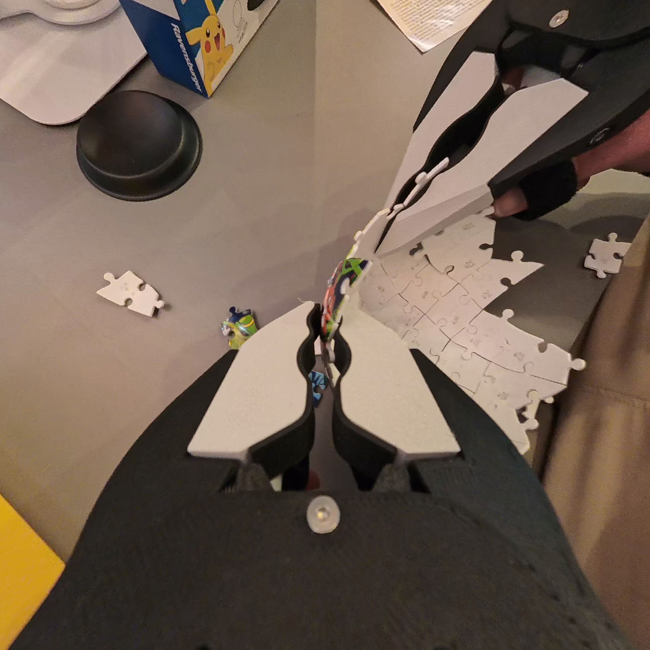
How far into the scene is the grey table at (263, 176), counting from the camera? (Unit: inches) 8.4 inches
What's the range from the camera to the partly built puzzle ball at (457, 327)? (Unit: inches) 6.8 inches
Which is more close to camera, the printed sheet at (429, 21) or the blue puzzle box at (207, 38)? The blue puzzle box
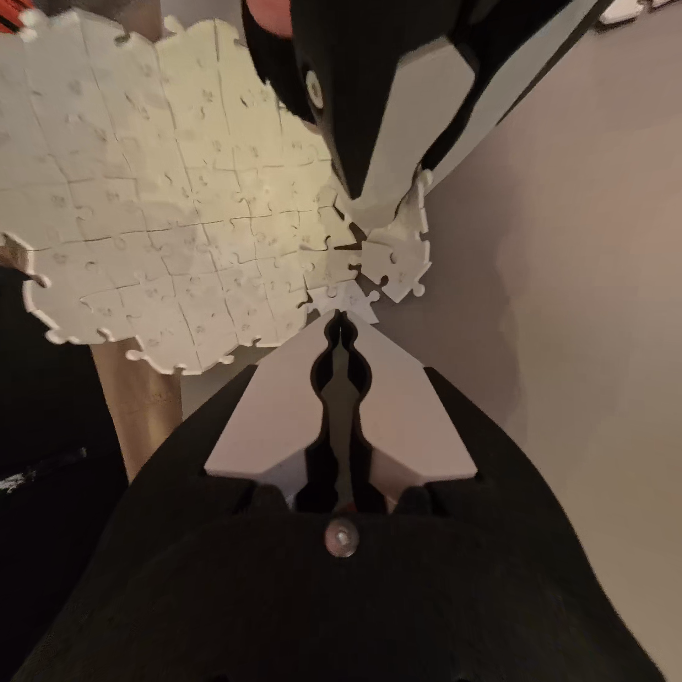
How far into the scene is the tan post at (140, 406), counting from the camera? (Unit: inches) 9.1 inches
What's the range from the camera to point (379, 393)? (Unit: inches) 3.4 inches
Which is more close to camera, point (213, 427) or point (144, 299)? Point (213, 427)
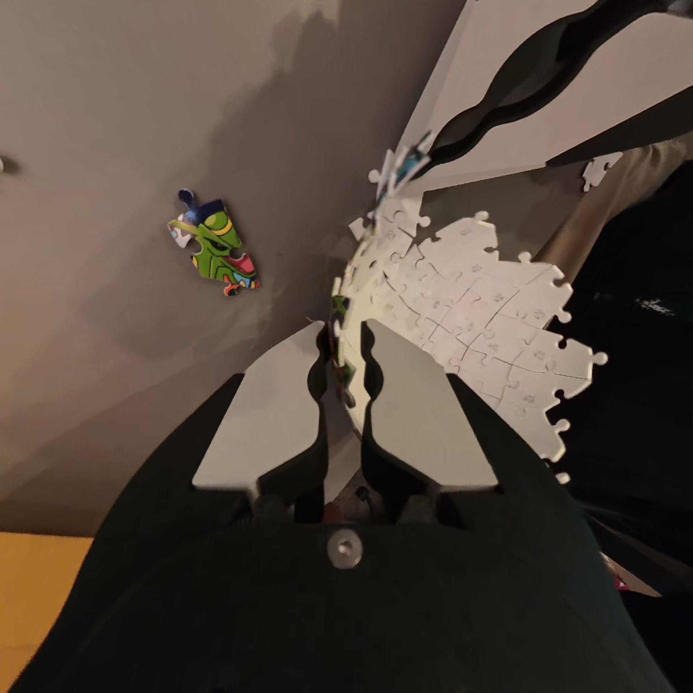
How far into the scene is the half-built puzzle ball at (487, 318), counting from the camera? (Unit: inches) 6.4 inches
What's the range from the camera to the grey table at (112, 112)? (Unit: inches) 3.8 inches
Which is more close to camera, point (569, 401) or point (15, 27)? Point (15, 27)
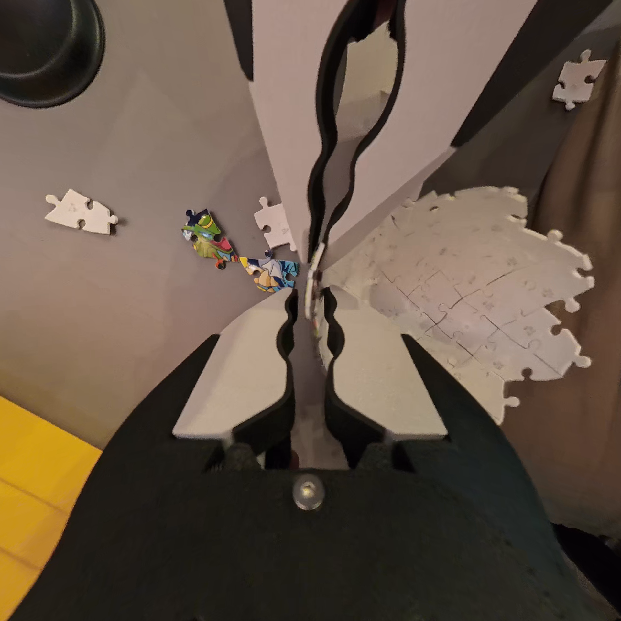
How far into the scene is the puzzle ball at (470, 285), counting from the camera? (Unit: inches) 6.0 inches
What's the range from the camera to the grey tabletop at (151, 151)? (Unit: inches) 7.0 inches
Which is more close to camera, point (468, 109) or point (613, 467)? Point (468, 109)
